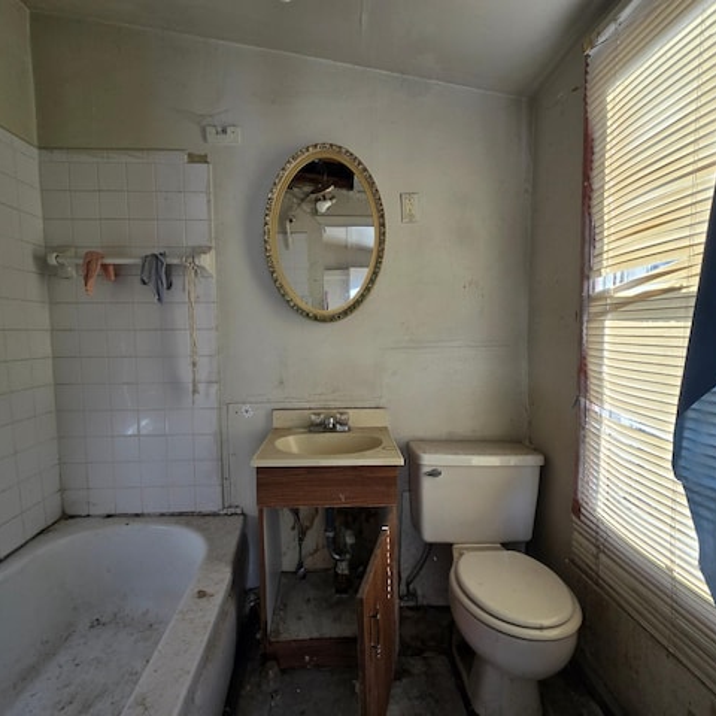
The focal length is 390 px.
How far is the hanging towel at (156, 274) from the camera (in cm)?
157.9
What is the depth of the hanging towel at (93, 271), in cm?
152.5
